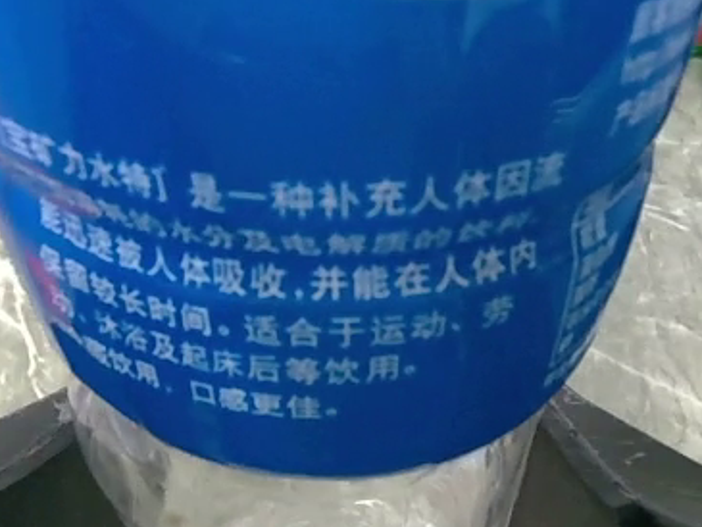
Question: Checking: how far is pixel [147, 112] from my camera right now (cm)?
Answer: 5 cm

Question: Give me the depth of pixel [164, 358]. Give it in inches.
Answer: 2 in

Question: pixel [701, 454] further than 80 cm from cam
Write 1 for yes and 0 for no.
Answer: 0

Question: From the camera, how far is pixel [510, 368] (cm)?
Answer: 6 cm

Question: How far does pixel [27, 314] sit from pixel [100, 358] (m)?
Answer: 0.42 m

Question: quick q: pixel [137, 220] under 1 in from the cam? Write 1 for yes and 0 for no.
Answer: 0

